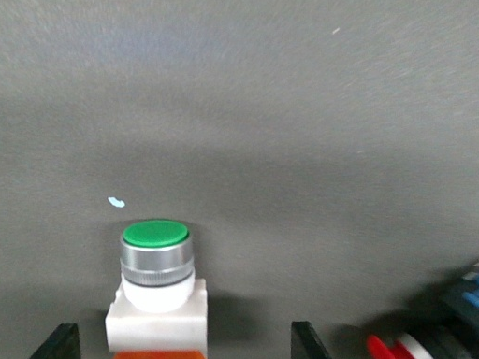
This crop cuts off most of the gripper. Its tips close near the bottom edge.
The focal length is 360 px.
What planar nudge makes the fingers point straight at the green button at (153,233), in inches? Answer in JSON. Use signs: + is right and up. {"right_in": -0.4, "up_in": 2.2}
